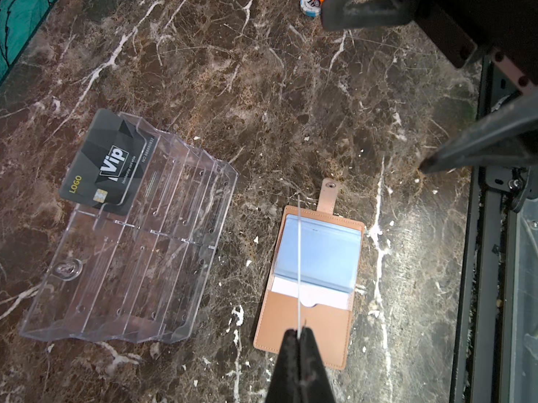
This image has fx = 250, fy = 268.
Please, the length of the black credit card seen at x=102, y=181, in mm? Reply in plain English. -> Measured along its longest side, the black credit card seen at x=102, y=181 is about 85 millimetres.
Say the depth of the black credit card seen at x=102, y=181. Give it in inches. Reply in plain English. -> Relative to the camera, the black credit card seen at x=102, y=181 sits at a depth of 9.3 inches.
